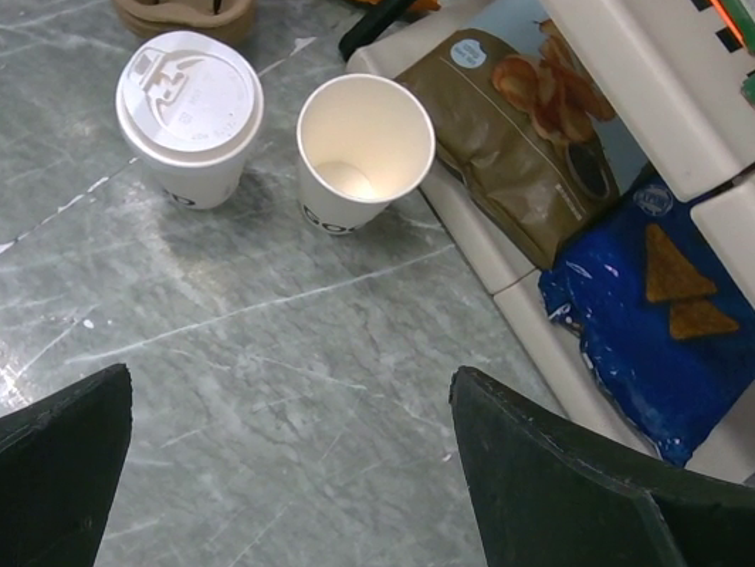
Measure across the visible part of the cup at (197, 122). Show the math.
Physical span: about 8.6 cm
Endpoints: (116, 90), (251, 143)
Apparent span = sqrt((251 - 116)^2 + (143 - 90)^2) = 145 px
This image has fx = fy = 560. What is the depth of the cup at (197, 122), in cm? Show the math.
Distance from the camera = focal length * physical span / apparent span = 560 * 8.6 / 145 = 33.2 cm
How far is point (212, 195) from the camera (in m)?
0.405
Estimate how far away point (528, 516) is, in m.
0.097
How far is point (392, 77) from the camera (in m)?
0.453
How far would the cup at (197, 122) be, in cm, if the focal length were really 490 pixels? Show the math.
Distance from the camera = focal length * physical span / apparent span = 490 * 8.6 / 145 = 29.1 cm
